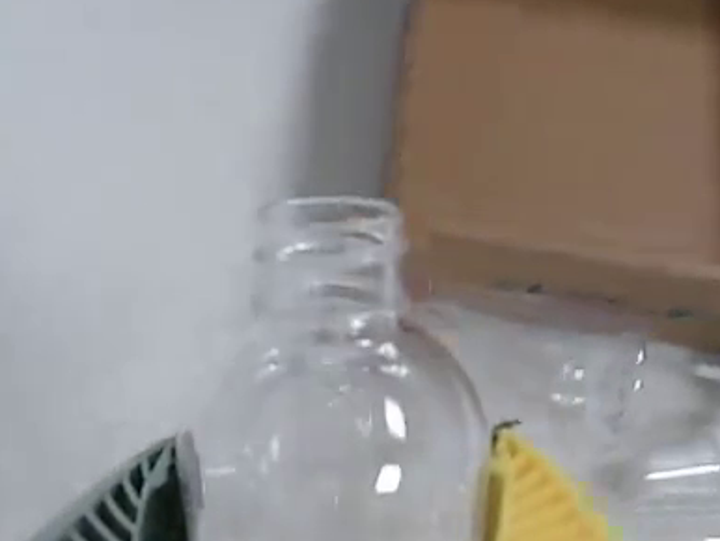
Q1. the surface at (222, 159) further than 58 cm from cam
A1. Nope

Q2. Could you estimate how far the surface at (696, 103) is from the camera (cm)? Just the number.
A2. 31.4

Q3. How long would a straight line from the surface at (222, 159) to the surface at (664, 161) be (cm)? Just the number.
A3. 15.2

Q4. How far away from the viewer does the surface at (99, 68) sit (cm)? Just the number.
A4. 30.1

